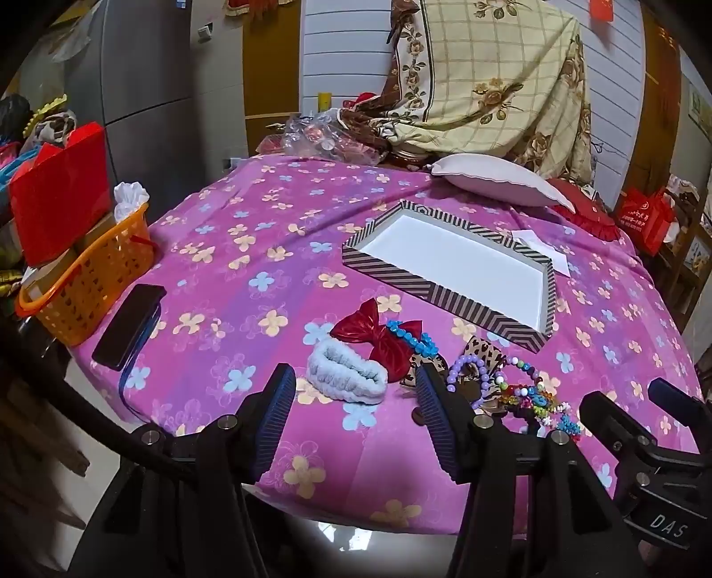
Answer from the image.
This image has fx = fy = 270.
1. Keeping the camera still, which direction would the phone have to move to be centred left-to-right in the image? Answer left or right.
right
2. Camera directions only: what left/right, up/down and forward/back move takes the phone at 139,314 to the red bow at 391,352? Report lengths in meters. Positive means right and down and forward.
0.366, 0.036, -0.019
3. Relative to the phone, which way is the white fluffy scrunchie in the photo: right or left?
right
